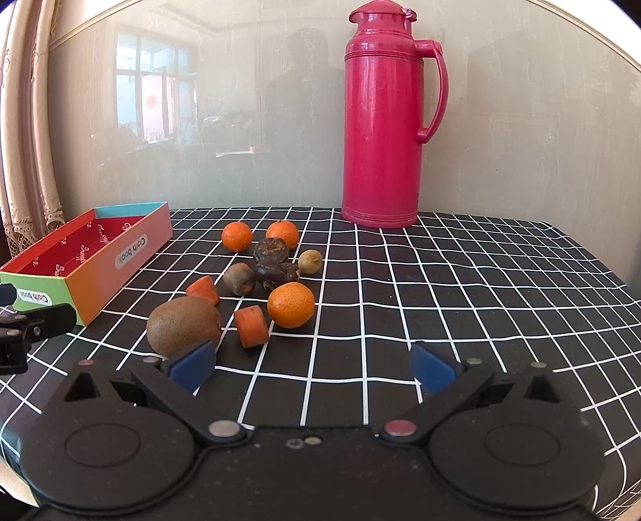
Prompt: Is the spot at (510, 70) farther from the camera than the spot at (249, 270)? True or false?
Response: True

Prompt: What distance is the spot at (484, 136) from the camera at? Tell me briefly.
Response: Roughly 47.1 centimeters.

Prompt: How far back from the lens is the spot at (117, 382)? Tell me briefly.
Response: It's roughly 7.1 centimeters from the lens.

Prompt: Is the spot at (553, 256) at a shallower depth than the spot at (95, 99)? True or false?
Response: True

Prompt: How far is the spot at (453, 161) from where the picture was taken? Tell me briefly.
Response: I'd estimate 50.5 centimeters.

